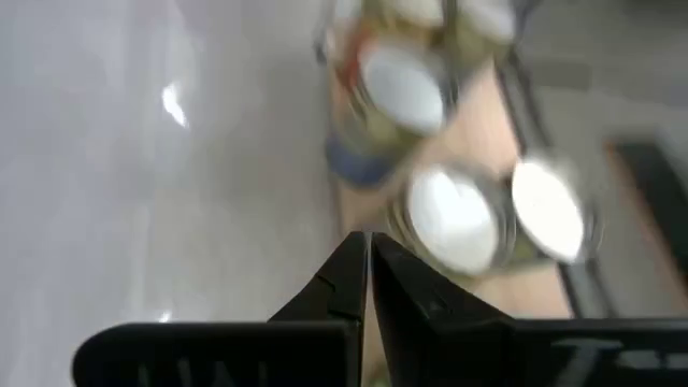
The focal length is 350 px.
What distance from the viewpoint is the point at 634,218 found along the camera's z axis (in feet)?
4.851

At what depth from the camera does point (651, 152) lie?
64.95 inches

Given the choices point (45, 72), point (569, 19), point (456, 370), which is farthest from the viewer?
point (569, 19)

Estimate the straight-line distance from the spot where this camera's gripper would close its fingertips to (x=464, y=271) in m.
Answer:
0.086

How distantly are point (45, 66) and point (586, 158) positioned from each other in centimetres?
181.1

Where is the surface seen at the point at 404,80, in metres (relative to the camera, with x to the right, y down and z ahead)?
(0.038, -0.067, 0.209)

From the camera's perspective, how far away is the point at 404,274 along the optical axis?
0.077 m

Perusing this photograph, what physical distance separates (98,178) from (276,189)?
0.452 feet

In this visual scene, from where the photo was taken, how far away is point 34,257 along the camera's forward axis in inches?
9.63

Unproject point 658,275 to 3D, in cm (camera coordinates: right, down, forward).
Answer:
(128.5, 33.6, 140.8)

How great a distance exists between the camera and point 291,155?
0.319m

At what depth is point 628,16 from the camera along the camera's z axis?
200.0 cm

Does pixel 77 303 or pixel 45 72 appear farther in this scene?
pixel 45 72

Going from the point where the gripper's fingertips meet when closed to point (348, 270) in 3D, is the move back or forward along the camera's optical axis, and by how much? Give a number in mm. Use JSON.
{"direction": "back", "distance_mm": 30}

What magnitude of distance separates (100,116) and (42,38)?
8.9cm

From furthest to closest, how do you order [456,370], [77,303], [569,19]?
1. [569,19]
2. [77,303]
3. [456,370]

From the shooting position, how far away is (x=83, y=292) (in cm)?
24.6

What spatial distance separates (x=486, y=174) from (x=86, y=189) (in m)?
0.285

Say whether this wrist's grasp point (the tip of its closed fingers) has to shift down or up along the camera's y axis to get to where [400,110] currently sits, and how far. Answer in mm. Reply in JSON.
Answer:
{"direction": "up", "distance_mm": 66}

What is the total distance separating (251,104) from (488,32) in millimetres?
206

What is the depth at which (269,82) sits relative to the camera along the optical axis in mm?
338

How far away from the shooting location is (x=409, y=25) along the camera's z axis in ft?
0.820

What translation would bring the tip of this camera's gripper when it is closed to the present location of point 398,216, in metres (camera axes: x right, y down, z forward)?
(0.019, -0.006, 0.073)

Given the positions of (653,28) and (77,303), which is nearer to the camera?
(77,303)

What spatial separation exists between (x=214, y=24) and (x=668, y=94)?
7.916ft

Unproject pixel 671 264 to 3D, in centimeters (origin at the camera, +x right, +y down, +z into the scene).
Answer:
(137.0, 30.0, 144.3)

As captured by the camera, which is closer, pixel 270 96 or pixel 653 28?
pixel 270 96
